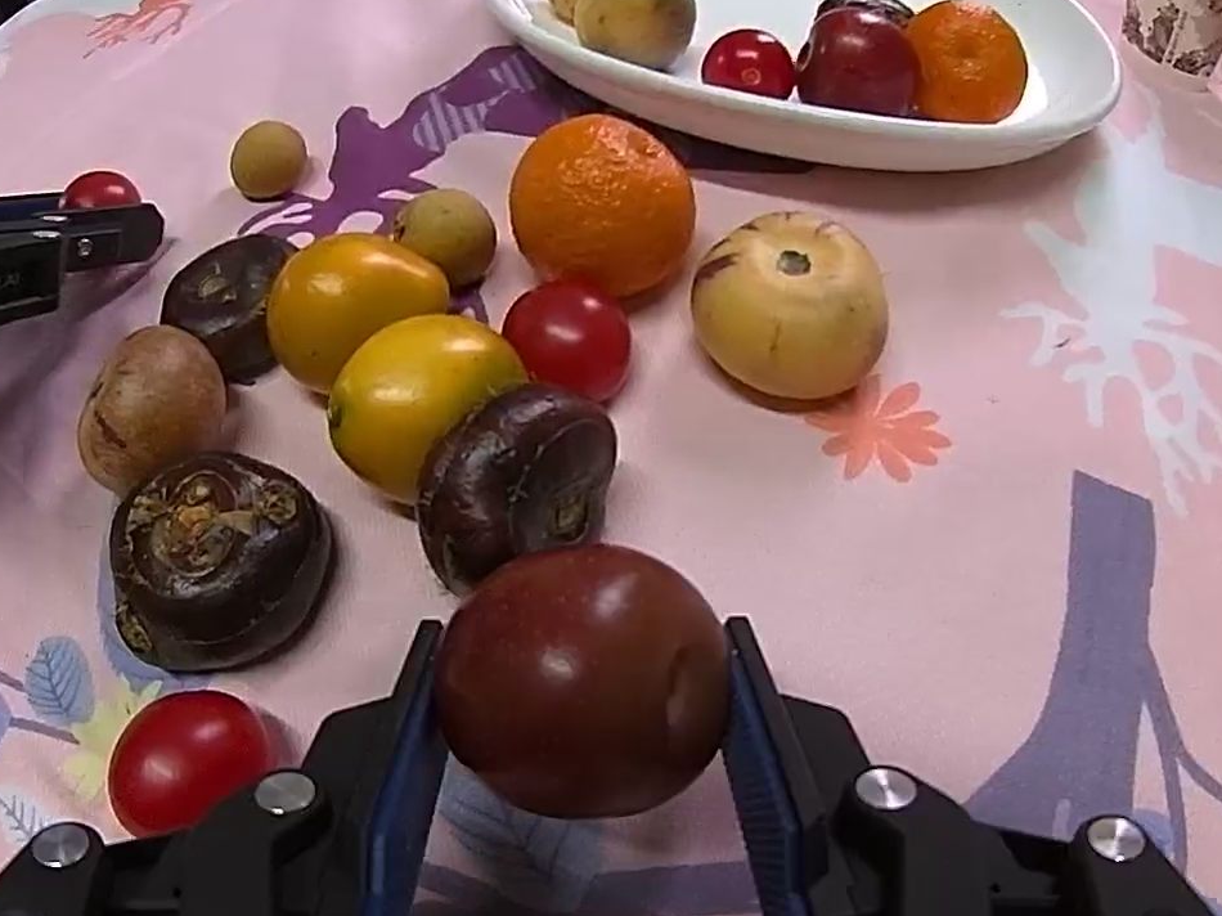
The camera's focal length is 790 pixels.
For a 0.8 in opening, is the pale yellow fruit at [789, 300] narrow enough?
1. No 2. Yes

1.

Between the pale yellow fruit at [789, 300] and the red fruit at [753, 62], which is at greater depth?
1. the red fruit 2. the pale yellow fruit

1.

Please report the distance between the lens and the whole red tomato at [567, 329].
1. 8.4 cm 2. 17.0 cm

2.

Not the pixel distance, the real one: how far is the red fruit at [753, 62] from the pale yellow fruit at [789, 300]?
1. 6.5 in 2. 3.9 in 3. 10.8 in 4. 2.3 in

2.

